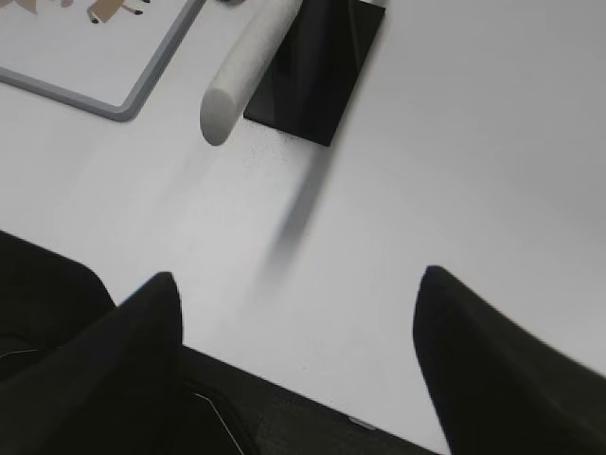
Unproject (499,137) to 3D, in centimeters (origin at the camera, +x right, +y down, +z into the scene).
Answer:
(16.1, -6.0, 38.8)

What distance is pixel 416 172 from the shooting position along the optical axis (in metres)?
0.38

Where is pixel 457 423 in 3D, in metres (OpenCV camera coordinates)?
(0.031, 0.043, 0.094)

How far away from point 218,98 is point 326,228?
16.6 centimetres

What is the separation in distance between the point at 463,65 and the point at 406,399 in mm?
283

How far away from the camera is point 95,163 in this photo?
37.2 centimetres

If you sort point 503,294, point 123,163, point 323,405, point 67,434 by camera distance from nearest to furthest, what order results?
1. point 67,434
2. point 323,405
3. point 503,294
4. point 123,163

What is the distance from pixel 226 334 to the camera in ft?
1.06

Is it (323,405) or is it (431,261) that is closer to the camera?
(323,405)

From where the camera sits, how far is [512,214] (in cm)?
36.2

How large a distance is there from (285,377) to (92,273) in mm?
157

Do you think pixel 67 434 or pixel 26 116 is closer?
pixel 67 434

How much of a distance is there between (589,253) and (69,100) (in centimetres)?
42.7

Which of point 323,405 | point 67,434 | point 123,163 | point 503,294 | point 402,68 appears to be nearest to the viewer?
point 67,434

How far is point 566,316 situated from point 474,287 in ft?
0.22

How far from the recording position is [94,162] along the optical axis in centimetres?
37.2

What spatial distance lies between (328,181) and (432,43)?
0.554 feet

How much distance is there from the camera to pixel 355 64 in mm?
398

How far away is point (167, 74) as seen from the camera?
1.333 ft

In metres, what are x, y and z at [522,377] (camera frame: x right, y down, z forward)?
(0.034, 0.026, 0.074)

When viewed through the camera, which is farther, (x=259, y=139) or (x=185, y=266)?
(x=259, y=139)

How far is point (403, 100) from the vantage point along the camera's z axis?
0.40 m

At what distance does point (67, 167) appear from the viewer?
1.213 ft
